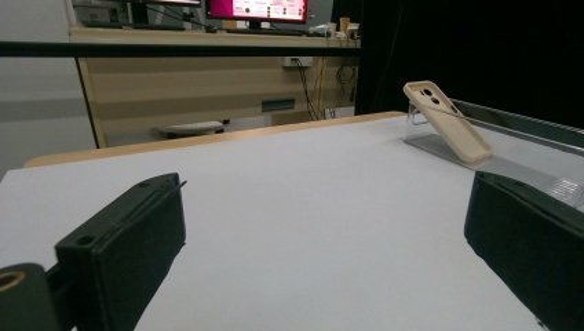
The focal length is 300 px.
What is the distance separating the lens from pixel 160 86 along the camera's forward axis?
1.360 metres

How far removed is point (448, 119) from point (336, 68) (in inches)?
55.12

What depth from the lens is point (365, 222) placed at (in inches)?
11.91

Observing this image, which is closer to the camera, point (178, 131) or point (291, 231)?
point (291, 231)

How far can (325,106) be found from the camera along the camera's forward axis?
186.5 centimetres

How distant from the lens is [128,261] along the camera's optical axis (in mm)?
64

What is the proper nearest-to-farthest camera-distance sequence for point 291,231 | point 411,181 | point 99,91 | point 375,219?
point 291,231 < point 375,219 < point 411,181 < point 99,91

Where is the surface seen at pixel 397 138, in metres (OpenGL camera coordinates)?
(0.192, 0.049, -0.547)

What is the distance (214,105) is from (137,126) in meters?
0.373

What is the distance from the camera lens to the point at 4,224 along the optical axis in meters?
0.271

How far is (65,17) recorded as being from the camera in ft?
3.552

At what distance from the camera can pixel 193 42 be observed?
1333 mm

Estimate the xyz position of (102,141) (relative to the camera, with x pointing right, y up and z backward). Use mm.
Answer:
(-844, 107, -1320)

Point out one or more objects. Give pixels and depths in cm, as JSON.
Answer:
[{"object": "case", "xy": [446, 123], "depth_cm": 47.8}]

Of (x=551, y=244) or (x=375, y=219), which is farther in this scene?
(x=375, y=219)

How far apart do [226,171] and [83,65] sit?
45.83 inches

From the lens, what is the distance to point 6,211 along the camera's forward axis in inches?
11.33

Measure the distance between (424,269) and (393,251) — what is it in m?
0.029
